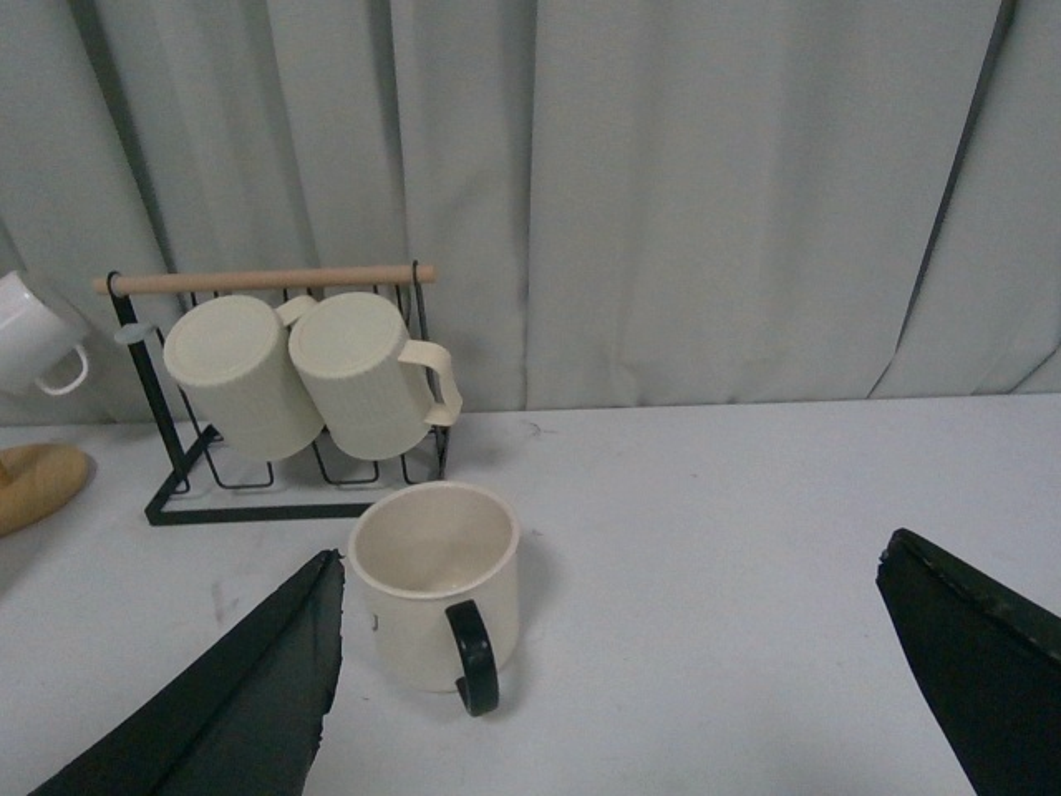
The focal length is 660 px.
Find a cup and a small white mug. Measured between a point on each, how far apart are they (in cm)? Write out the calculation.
Cup: pixel (433, 551), depth ≈ 42.4 cm
Small white mug: pixel (358, 364), depth ≈ 40.5 cm
Offset in the image plane ≈ 12.7 cm
Depth offset = 42.4 - 40.5 = 1.9 cm
Total distance = √(offset in the image plane² + depth offset²) = √(12.7² + 1.9²) = 12.8 cm
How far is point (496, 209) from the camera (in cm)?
50.6
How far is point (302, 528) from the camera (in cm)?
49.4
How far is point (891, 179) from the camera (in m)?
0.495
